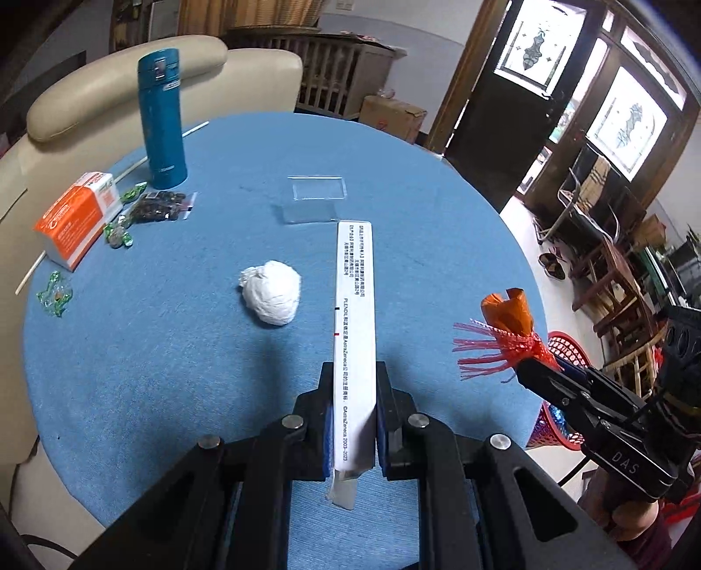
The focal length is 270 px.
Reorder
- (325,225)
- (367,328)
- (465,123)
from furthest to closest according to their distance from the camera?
1. (465,123)
2. (325,225)
3. (367,328)

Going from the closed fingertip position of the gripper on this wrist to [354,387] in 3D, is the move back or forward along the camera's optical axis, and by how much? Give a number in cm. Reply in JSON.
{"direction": "back", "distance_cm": 3.9}

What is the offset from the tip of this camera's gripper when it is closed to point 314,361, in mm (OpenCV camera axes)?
(-32, 19, 105)

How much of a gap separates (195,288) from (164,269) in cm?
5.3

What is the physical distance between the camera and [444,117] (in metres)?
1.864

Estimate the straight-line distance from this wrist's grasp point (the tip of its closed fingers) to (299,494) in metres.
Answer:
0.128

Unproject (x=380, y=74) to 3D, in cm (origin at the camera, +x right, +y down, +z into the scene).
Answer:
(25.8, -187.6, 163.8)

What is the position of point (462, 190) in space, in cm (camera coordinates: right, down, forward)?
(23.8, -23.4, 50.3)

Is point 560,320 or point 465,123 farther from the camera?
point 465,123

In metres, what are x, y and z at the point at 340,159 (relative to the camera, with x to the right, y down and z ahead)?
(-0.017, -0.263, 0.454)

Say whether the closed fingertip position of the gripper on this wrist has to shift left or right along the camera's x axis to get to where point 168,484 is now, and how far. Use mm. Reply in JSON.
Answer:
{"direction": "left", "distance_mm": 48}

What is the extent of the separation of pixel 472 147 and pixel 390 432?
7.914 ft

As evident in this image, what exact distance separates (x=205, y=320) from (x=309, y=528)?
0.206m

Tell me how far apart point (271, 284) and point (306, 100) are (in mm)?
2156

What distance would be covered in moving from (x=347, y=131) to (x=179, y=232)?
1.507 feet

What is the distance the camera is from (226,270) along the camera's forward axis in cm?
26.7

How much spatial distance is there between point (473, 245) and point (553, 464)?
1128mm

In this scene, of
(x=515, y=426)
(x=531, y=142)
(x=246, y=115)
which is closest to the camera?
(x=515, y=426)

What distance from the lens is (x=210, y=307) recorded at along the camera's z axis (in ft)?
0.784

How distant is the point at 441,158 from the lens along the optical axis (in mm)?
2117

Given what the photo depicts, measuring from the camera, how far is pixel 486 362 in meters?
0.153

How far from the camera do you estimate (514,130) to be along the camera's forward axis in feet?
4.374

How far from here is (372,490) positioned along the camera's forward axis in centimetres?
18.2

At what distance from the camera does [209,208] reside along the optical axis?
314 millimetres

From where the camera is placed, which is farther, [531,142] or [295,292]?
[531,142]

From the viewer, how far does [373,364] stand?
0.313ft
